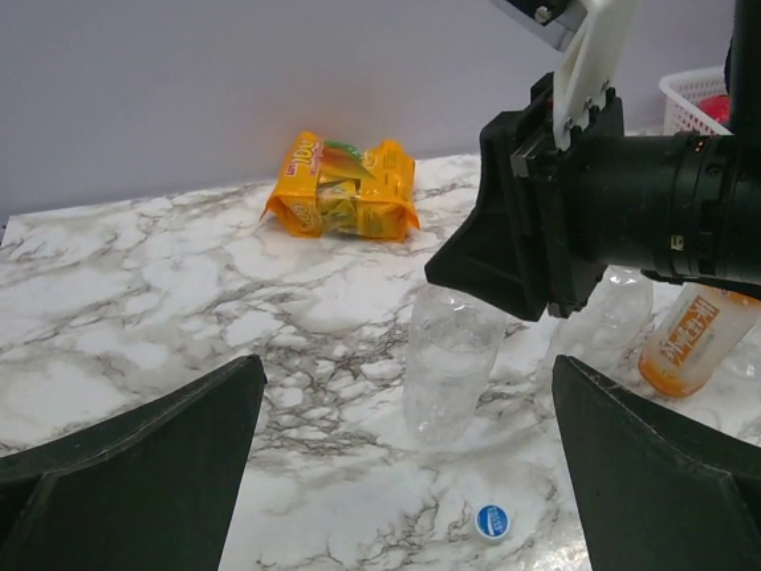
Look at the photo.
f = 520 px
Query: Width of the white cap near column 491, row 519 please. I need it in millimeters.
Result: 28 mm
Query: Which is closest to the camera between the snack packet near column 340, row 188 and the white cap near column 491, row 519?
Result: the white cap
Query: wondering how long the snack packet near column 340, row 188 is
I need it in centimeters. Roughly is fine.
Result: 16 cm
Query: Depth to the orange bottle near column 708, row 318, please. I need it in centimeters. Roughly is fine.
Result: 42 cm
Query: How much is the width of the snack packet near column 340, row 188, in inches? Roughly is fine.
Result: 4 in
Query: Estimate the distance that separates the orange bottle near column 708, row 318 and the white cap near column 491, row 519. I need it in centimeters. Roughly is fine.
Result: 24 cm
